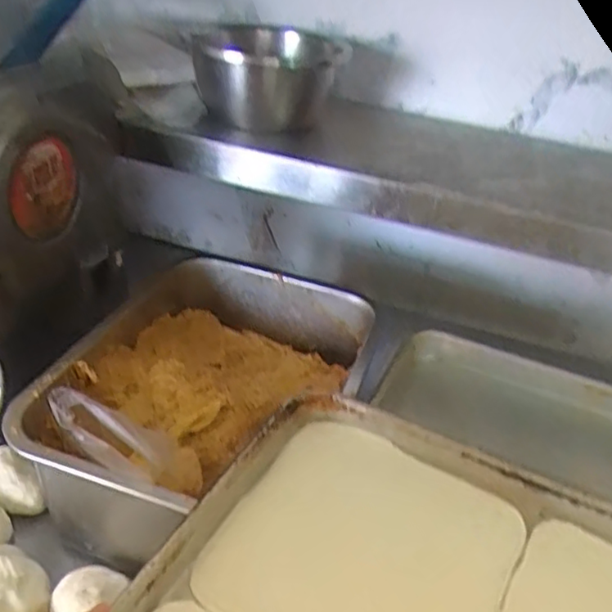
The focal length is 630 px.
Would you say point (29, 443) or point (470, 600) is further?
point (29, 443)

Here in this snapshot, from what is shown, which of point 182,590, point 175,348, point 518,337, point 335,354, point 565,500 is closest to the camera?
point 182,590

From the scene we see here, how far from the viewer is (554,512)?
470mm

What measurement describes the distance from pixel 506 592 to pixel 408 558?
0.066 metres

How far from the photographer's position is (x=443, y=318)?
3.413 feet

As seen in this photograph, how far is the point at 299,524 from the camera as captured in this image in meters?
0.438

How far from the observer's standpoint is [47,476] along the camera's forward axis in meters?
0.521

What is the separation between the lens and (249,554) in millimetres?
419

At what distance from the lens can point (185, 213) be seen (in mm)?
1024

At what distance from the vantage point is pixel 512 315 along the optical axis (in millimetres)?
980

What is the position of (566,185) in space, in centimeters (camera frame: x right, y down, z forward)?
(28.5, -13.2, 68.8)

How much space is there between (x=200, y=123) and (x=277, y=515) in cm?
50.5

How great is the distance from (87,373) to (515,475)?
381 mm

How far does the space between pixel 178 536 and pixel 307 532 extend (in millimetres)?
89

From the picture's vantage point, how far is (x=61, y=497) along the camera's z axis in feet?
1.737

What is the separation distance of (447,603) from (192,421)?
0.889ft

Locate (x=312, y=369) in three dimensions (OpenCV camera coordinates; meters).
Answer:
(0.007, 0.072, 0.709)

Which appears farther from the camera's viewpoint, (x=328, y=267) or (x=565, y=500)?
(x=328, y=267)

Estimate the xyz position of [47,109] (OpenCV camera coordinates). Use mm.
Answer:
(-239, -182, 579)

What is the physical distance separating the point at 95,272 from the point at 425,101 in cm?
51.4

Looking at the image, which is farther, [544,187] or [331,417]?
[544,187]

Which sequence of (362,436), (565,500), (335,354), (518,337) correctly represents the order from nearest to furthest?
(565,500) < (362,436) < (335,354) < (518,337)

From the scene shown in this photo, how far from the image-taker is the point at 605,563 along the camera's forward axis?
44.1 centimetres
